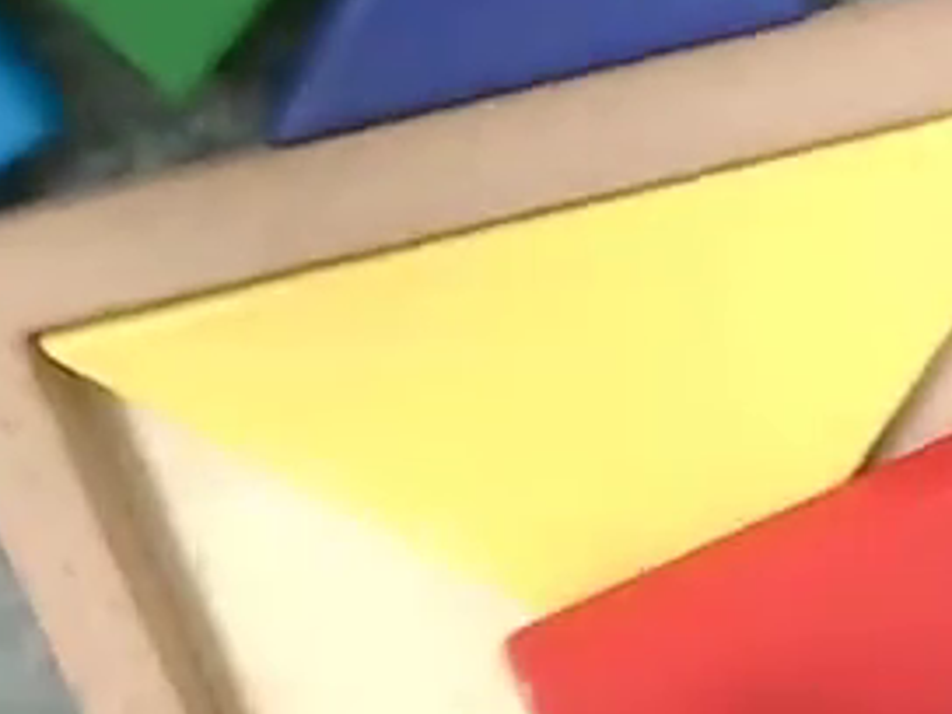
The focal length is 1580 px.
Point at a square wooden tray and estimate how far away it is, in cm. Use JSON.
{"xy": [236, 638], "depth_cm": 16.7}
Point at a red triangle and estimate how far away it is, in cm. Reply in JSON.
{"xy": [845, 631], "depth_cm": 16.4}
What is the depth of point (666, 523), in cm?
16.3
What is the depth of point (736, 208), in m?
0.15
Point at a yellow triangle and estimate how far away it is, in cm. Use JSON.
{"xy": [565, 397], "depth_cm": 15.6}
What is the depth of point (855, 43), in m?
0.14
